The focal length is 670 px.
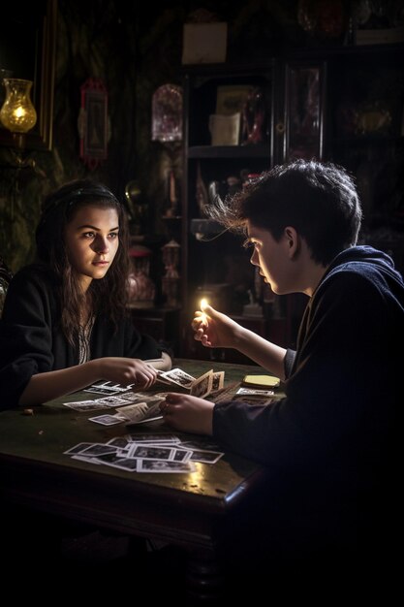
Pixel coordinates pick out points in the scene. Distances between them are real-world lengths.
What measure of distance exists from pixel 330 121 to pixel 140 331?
6.73 feet

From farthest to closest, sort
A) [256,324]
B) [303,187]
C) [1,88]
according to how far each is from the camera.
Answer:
[256,324] → [1,88] → [303,187]

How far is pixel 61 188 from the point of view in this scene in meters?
2.64

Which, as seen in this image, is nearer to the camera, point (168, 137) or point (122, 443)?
point (122, 443)

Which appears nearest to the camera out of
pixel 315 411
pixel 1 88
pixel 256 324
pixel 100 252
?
pixel 315 411

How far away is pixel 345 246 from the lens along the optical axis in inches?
74.0

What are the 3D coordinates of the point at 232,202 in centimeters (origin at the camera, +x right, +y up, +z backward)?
(9, 32, -209)

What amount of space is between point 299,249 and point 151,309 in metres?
3.25

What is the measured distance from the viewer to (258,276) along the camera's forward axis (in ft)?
16.3

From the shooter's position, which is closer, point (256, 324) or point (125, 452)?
point (125, 452)

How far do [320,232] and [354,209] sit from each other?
13 centimetres

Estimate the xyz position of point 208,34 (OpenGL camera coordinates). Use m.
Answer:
(0.05, 2.00, -4.98)

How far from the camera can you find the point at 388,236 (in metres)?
4.71

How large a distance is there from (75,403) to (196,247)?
3.18m

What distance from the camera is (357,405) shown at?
150 cm

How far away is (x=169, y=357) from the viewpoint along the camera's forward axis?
2.80 meters

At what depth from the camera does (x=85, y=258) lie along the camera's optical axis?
254 centimetres

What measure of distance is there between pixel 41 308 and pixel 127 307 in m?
0.51

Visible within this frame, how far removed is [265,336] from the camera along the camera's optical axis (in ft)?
15.7

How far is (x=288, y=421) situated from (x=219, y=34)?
412 centimetres

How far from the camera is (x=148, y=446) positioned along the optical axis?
5.46 ft

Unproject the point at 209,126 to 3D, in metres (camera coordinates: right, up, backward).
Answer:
(0.06, 1.34, -5.09)

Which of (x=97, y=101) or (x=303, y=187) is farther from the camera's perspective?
(x=97, y=101)
